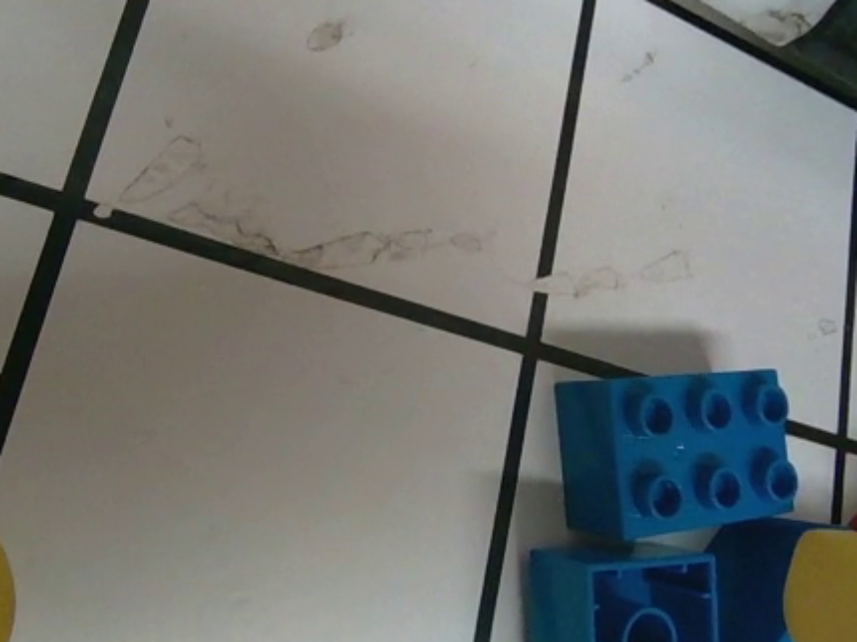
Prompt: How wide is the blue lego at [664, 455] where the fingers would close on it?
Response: Approximately 3.1cm.

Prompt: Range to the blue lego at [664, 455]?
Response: Approximately 16.1cm.

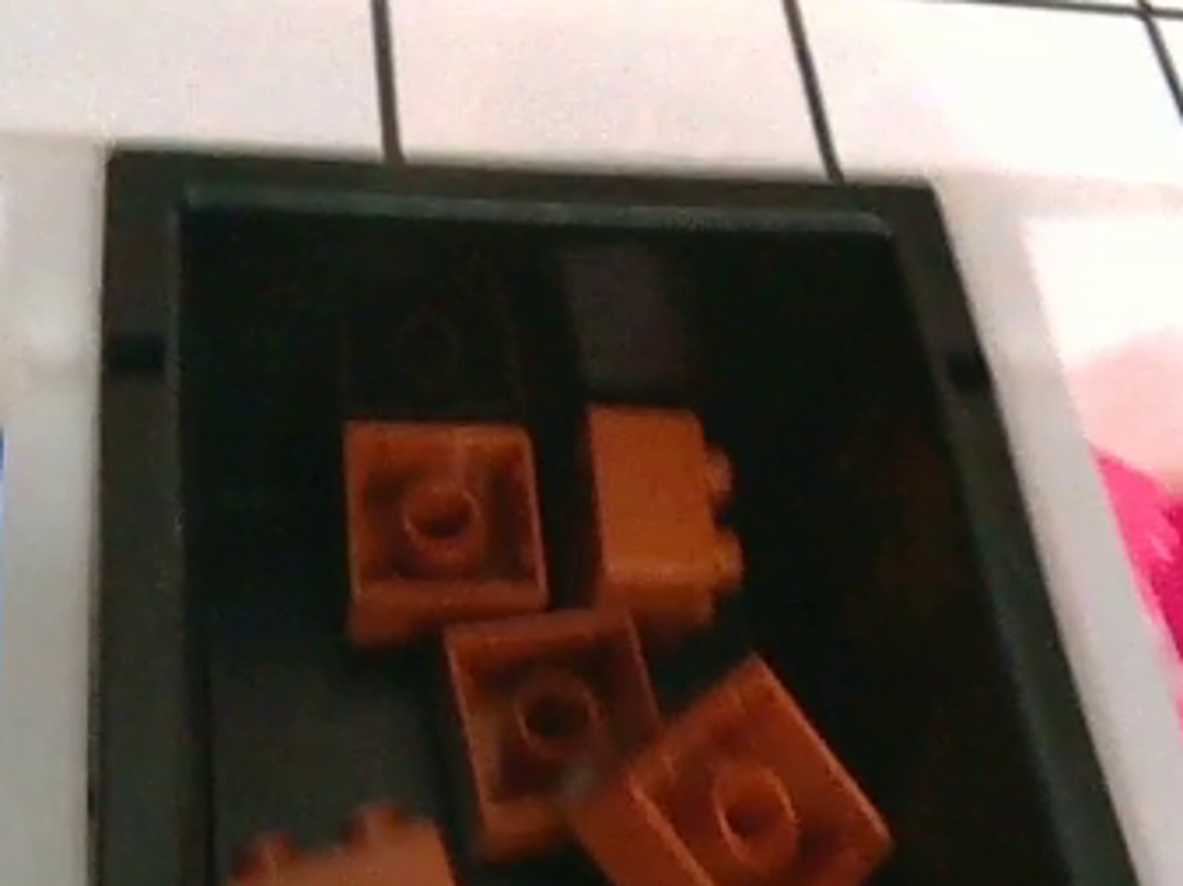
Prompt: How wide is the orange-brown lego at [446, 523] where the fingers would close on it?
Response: Approximately 3.1cm.

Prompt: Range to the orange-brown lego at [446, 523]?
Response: Approximately 22.8cm.

